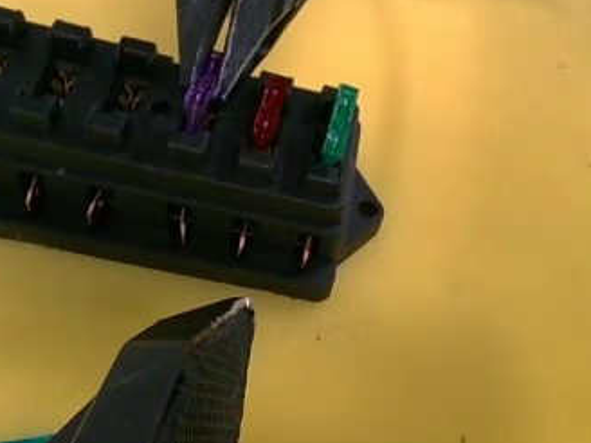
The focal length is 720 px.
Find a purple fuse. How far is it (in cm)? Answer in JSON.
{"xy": [202, 92], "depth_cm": 14.5}
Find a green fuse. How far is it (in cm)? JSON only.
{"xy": [343, 116], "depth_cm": 15.9}
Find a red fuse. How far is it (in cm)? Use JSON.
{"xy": [267, 123], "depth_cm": 15.4}
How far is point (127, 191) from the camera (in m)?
0.158
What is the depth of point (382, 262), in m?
0.195
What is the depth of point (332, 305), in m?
0.186
